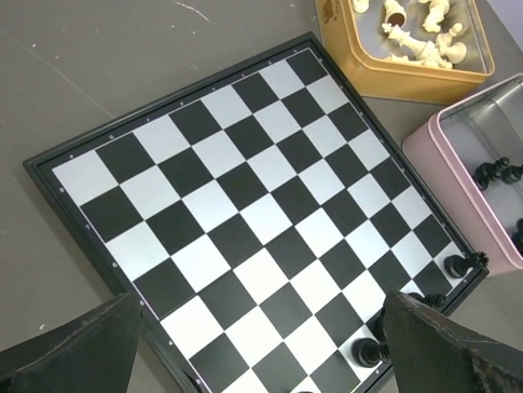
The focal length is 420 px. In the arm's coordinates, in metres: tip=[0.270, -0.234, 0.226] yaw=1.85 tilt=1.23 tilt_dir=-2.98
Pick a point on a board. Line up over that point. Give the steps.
Board: at (258, 207)
Where the gripper would land: (183, 353)
Error right in the image ≈ 0.056 m
Error up in the image ≈ 0.125 m
Image right, in the arm's axes = (cos(yaw), sin(yaw)) = (cos(1.85), sin(1.85)) = (-0.276, 0.961)
Image up, in the arm's axes = (-sin(yaw), cos(yaw)) = (-0.961, -0.276)
Move = error right × image right + error up × image up = 0.056 × (-0.276, 0.961) + 0.125 × (-0.961, -0.276) = (-0.136, 0.019) m
Goal = tip + move = (0.270, -0.234) + (-0.136, 0.019) = (0.134, -0.215) m
Length of the move = √((-0.136)² + 0.019²) = 0.137 m
Lined up to begin with (within 0.02 m)? 0.137 ≥ 0.02, so no
